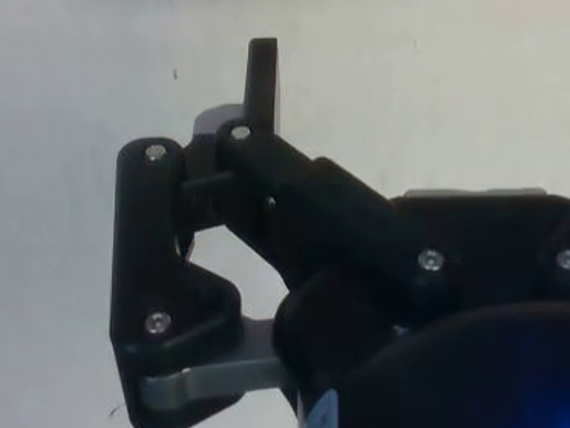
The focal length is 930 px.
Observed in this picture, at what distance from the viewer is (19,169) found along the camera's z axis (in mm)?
504

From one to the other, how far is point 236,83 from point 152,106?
0.150ft

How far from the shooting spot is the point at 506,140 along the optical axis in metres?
0.526

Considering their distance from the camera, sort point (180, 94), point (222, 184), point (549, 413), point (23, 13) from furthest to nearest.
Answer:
1. point (180, 94)
2. point (23, 13)
3. point (222, 184)
4. point (549, 413)

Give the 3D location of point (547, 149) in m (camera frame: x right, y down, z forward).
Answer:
(0.152, -0.037, 0.533)

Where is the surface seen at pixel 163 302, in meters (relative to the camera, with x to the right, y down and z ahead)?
(-0.019, 0.014, 0.149)

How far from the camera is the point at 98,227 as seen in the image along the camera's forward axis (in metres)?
0.532

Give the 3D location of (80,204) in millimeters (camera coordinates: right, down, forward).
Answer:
(-113, -5, 522)

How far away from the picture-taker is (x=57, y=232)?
531mm

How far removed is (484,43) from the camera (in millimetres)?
488

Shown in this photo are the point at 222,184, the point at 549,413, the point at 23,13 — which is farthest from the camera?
the point at 23,13

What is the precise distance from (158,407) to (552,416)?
0.066m

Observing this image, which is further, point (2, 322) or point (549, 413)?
point (2, 322)

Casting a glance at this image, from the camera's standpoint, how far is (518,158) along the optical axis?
535mm

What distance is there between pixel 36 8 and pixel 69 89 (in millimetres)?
45

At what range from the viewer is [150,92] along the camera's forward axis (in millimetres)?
485

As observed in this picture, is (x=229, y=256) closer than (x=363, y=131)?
No

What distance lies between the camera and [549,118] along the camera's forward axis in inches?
20.48

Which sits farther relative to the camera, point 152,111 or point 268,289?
point 268,289

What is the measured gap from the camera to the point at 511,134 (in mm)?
524

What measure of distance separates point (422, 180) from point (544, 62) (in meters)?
0.096

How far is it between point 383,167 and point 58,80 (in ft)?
0.600

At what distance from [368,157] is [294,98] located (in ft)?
0.190
